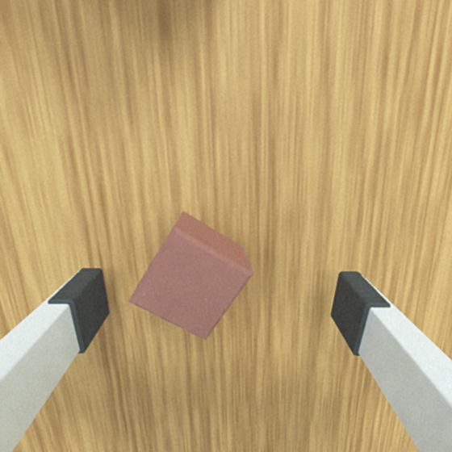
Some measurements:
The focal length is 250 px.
Q: How much more forward travel do the fingers need to be level with pixel (160, 18)?
A: 3.0 cm
Q: Determine how far the end effector tips are from the cube.
A: 2.3 cm
Q: lateral offset of pixel (261, 371) from the gripper fingers?
A: 2.2 cm right
Q: so is pixel (160, 18) left of the tool tip or what
Reply YES or NO.
A: YES
Q: How much up or down, in tool terms, separates the jaws' aim from pixel (156, 353)?
A: 4.7 cm down
Q: Is pixel (156, 353) leftward or rightward of the gripper?
A: Left
Q: How far forward until the jaws are level with pixel (261, 371)?
A: 1.4 cm
